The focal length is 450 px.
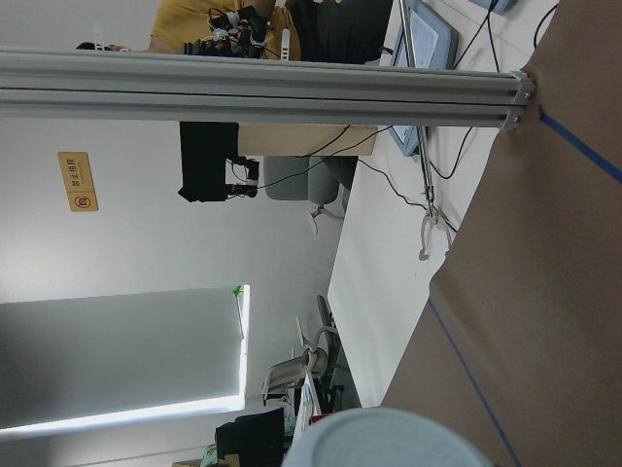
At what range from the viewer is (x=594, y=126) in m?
0.48

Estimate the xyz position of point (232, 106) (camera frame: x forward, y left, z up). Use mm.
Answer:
(477, 84, 133)

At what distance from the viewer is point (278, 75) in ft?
1.53

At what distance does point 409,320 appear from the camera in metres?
1.15

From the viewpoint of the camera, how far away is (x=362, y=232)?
1.44 m

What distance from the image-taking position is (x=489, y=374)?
673 millimetres

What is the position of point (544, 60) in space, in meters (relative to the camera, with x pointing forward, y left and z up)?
(0.537, -0.278, 0.205)

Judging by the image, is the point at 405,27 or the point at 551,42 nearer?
the point at 551,42

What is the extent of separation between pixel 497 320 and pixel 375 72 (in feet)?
1.29

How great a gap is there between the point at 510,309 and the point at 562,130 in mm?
247

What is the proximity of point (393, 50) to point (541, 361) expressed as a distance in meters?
0.84

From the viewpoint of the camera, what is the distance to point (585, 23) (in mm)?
480

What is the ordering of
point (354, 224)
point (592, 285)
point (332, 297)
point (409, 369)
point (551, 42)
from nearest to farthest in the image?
point (592, 285)
point (551, 42)
point (409, 369)
point (354, 224)
point (332, 297)

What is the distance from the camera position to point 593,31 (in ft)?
1.55

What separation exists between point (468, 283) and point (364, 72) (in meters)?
0.39

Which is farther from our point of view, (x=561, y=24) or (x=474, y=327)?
(x=474, y=327)

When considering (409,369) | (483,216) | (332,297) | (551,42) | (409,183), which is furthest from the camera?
(332,297)

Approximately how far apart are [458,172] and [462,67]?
20.3 cm

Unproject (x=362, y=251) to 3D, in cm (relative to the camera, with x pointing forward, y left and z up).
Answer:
(143.7, -16.3, -6.2)

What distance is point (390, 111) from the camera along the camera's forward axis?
52.6cm

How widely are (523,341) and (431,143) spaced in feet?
1.74

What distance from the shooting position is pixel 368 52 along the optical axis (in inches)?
55.11

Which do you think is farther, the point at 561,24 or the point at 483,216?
the point at 483,216
